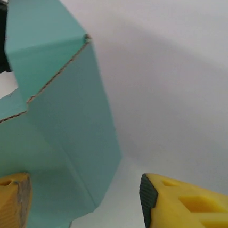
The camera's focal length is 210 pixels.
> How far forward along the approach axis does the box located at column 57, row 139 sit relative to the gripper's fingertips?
Only counting the approach direction, the box located at column 57, row 139 is forward of the fingertip plane by 0.006 m.
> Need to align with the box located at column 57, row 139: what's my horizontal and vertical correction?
The in-plane displacement between the gripper axis and the box located at column 57, row 139 amounts to 0.013 m left and 0.021 m up.
